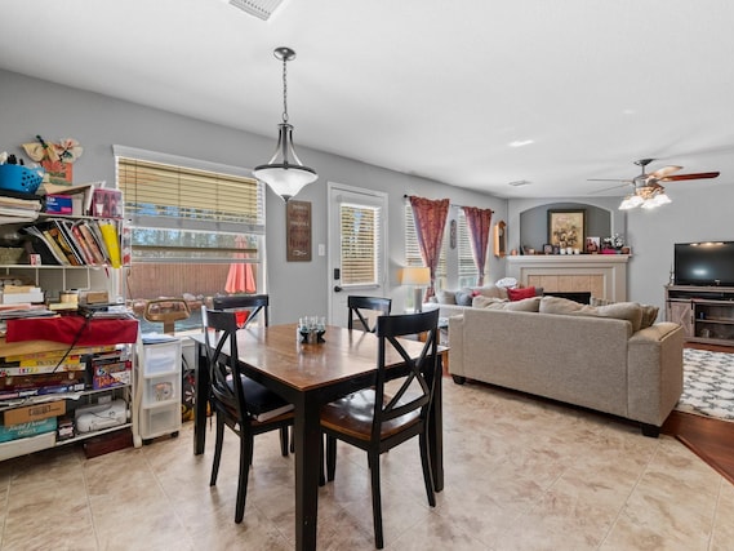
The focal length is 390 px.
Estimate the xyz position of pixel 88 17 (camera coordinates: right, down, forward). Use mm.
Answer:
(-1454, -1346, 2046)

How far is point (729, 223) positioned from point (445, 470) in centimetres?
669

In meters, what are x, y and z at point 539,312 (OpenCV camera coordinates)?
(1.49, 0.32, 3.34)

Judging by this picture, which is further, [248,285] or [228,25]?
[248,285]

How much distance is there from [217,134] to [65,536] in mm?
3033

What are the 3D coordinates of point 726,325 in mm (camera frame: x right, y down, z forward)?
(5485, 768, 5886)

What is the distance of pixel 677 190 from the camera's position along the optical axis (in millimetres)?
6413

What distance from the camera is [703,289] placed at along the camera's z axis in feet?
19.1

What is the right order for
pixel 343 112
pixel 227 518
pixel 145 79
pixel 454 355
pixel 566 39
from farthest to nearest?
pixel 454 355 → pixel 343 112 → pixel 145 79 → pixel 566 39 → pixel 227 518

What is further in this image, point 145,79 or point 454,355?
point 454,355

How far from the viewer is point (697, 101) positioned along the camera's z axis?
3.03 meters

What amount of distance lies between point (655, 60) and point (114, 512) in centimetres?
404

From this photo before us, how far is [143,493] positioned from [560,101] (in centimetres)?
388

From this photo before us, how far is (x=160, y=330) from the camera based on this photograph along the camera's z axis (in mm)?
3328

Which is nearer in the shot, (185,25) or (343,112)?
(185,25)

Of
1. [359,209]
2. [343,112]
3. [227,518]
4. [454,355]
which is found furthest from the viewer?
[359,209]

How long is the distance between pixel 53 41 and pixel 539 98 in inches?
128

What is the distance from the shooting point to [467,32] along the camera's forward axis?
2187 mm

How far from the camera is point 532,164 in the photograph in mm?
4986

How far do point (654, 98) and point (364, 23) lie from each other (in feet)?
7.91

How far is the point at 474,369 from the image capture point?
3757 millimetres

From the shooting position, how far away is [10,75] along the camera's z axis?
2597mm

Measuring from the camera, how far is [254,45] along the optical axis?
231 cm
